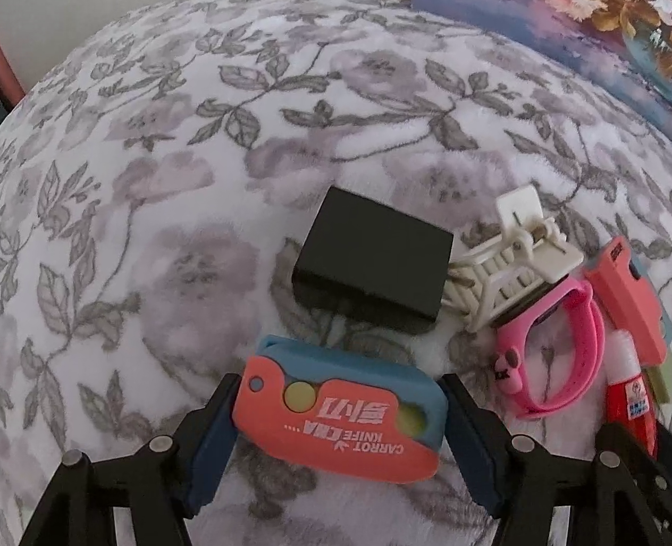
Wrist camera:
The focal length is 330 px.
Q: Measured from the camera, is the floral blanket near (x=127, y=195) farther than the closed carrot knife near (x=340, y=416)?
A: Yes.
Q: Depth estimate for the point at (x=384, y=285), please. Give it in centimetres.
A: 10.8 cm.
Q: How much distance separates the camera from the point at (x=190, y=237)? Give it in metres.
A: 0.144 m.
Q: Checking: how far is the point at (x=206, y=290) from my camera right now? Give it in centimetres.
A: 13.4 cm.
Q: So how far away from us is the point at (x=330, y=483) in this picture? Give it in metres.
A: 0.104 m.
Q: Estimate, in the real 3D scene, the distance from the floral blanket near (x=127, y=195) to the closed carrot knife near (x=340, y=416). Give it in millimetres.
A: 165 mm.
